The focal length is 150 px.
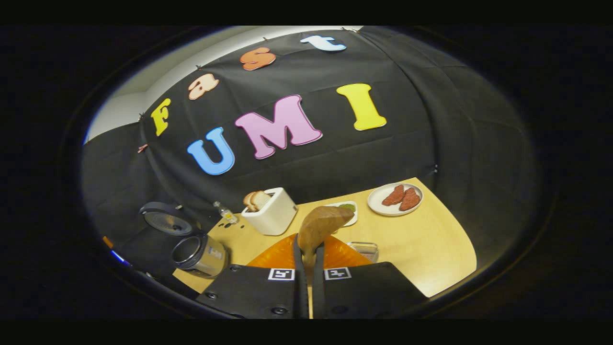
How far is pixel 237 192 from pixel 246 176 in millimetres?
162

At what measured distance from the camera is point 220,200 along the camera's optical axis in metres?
0.877

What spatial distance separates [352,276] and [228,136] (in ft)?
2.562

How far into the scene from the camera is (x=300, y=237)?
0.373 feet

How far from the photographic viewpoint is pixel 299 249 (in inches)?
4.25

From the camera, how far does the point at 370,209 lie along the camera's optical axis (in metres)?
0.475

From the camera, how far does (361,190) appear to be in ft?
2.379

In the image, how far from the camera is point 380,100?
46.4cm

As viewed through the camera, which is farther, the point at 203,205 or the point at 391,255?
the point at 203,205

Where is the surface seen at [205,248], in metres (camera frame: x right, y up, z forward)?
(-0.356, -0.258, 0.350)

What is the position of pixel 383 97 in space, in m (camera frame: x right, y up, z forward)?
(0.344, 0.438, 0.450)

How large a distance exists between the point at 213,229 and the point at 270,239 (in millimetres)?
569

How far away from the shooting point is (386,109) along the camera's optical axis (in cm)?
48.4

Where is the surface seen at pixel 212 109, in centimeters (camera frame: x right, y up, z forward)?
(-50.3, 44.9, 53.3)

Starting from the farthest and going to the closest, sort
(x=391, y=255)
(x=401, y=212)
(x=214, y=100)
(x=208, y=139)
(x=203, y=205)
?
(x=203, y=205) > (x=208, y=139) > (x=214, y=100) > (x=401, y=212) > (x=391, y=255)

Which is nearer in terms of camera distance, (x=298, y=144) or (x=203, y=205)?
(x=298, y=144)

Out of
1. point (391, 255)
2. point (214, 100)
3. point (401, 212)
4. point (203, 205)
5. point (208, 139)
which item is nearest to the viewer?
point (391, 255)

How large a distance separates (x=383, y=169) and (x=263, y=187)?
64.6 centimetres

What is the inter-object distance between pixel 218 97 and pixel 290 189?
2.352ft

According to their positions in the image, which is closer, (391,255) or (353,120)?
(391,255)

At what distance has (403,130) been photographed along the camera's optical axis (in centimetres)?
52.2

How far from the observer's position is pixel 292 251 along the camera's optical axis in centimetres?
10.3

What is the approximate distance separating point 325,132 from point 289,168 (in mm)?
265
